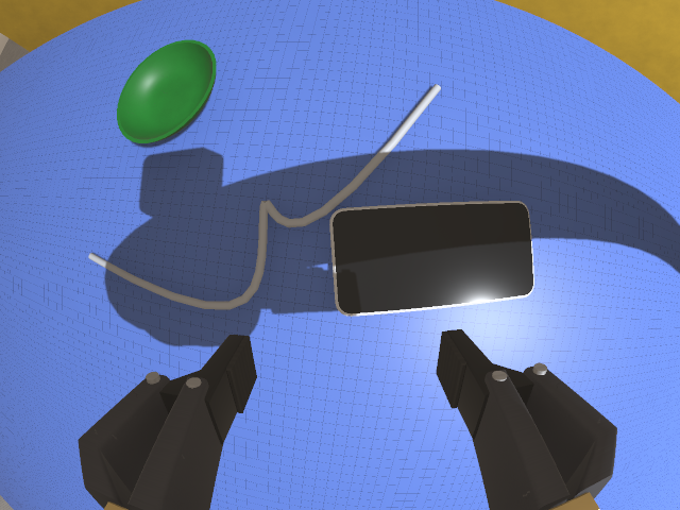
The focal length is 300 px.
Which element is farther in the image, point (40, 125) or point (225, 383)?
point (40, 125)

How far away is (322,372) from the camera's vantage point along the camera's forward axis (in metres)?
0.195

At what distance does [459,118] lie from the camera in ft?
0.637

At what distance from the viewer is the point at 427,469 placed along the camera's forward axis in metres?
0.190

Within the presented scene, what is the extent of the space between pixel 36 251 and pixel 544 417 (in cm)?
41.4

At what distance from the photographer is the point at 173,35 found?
20.4 cm

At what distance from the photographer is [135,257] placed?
0.201 metres

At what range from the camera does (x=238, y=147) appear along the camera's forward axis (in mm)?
199

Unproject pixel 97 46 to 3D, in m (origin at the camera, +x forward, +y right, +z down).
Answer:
(0.209, -0.285, -0.245)

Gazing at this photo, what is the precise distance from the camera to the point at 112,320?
0.201m

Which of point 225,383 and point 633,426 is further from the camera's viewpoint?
point 633,426

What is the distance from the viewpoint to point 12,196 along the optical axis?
211 mm

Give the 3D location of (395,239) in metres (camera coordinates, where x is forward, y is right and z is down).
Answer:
(0.186, 0.035, -0.010)

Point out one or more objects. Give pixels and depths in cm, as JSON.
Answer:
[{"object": "phone", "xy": [430, 256], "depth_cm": 18.5}, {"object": "bowl", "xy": [166, 91], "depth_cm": 19.9}]

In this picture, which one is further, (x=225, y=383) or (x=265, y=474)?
(x=265, y=474)

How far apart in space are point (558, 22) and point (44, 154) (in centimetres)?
86.1

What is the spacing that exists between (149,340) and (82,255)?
10.7 centimetres

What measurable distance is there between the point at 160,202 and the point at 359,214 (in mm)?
151
